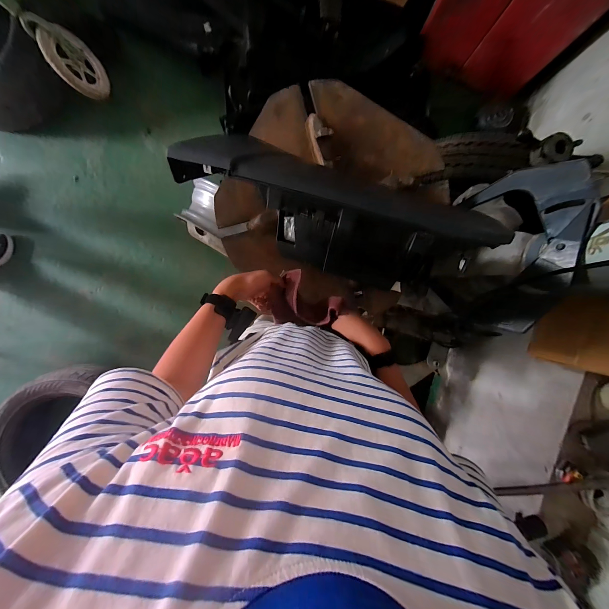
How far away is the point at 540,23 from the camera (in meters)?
1.02

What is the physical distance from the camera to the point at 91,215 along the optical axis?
1265 millimetres

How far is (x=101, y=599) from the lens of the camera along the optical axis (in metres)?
0.12

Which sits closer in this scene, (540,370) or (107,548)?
(107,548)

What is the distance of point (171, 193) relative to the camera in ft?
4.29

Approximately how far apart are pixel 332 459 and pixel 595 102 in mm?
1607

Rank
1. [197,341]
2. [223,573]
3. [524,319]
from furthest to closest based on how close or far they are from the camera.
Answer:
[524,319] > [197,341] > [223,573]

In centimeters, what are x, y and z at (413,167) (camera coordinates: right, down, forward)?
(28.9, -36.2, 69.8)

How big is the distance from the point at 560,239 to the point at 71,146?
6.083ft

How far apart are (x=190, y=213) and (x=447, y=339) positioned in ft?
3.40

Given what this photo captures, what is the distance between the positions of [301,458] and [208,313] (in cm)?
31.6

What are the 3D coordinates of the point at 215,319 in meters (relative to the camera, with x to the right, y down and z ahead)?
(-0.150, 0.025, 0.445)

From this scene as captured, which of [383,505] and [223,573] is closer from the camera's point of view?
[223,573]

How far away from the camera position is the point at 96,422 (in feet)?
0.72

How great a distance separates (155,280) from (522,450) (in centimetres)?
163.4

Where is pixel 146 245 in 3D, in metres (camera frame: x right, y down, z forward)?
(-0.783, -0.292, 1.308)

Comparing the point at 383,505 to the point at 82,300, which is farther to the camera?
the point at 82,300

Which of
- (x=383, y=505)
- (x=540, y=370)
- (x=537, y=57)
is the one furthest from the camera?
(x=537, y=57)

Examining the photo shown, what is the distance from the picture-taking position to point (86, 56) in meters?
1.13

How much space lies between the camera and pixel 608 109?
0.94 meters

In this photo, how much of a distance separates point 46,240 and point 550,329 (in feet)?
6.59

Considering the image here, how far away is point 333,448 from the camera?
196 mm

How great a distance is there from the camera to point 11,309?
127.2 cm
